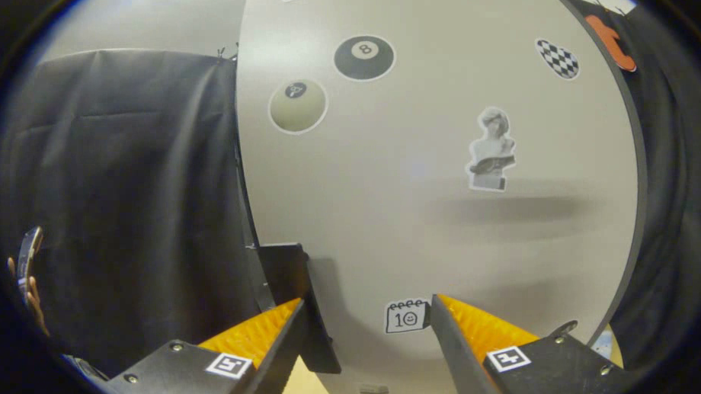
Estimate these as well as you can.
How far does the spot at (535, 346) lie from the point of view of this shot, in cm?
6.1 centimetres
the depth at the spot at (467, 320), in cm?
10.5 centimetres
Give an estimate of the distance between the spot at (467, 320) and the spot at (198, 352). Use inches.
5.1 inches
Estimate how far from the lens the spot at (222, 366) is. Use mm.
62 millimetres
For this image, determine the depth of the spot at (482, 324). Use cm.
9.7 centimetres
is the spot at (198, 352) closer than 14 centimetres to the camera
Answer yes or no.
yes
